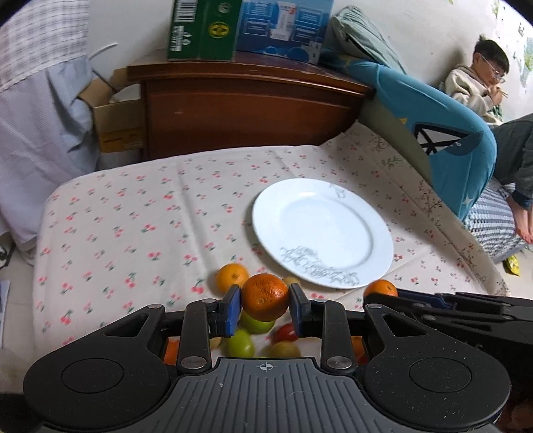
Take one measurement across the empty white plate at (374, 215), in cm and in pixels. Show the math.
Real size ≈ 20.6 cm
Edges: (253, 202), (391, 263)
Size in pixels = √((391 − 253)² + (263 − 202)²) = 151 px
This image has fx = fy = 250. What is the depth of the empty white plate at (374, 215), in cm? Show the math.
Depth = focal length × real size / size in pixels = 250 × 20.6 / 151 = 34.1 cm
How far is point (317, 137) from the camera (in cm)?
52.2
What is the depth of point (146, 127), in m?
0.40
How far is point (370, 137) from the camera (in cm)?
45.9
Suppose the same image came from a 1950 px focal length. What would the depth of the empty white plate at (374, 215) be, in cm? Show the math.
Depth = focal length × real size / size in pixels = 1950 × 20.6 / 151 = 266.0 cm
